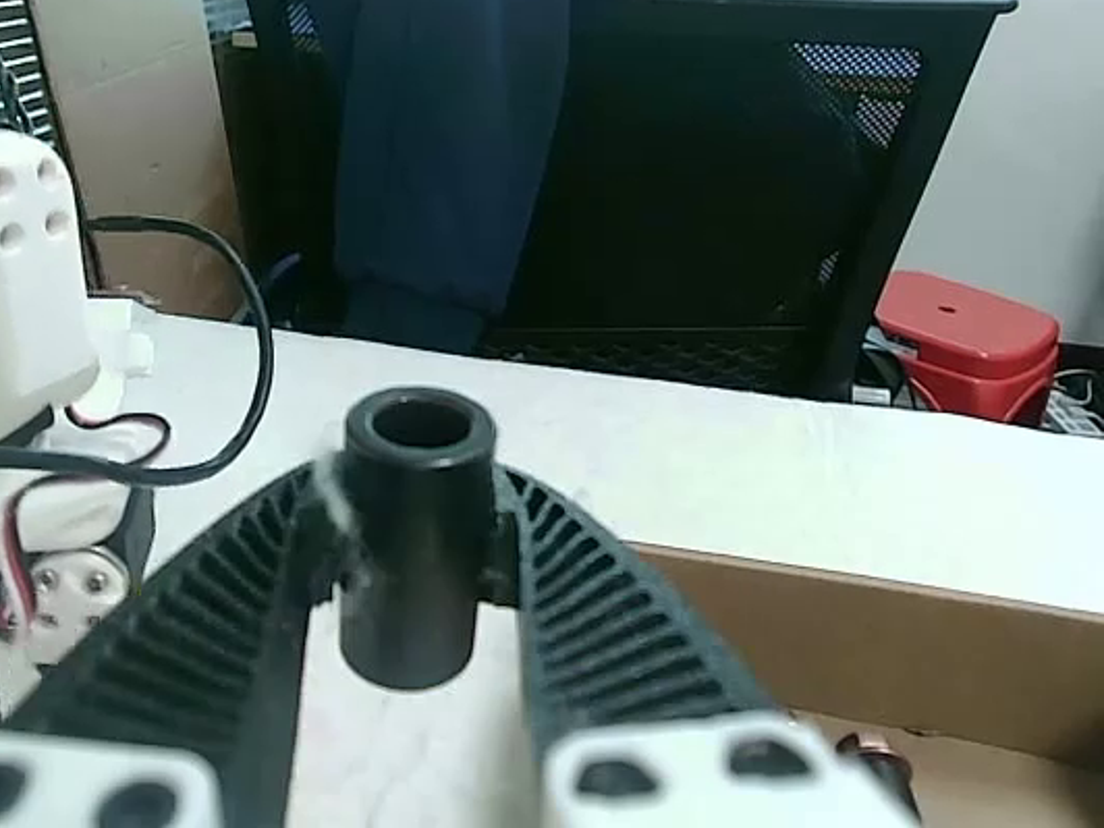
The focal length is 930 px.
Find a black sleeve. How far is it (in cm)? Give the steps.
Location: (418, 548)
Edge pixels: (404, 389), (404, 690)
Apparent size = 690 - 389 = 301 px
Real size ≈ 4.1 cm
Depth = focal length × real size / apparent size = 930 × 4.1 / 301 = 12.7 cm
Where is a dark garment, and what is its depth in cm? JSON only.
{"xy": [440, 121], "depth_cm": 61.1}
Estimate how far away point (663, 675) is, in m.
0.09
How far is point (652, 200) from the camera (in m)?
0.70
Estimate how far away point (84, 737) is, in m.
0.08
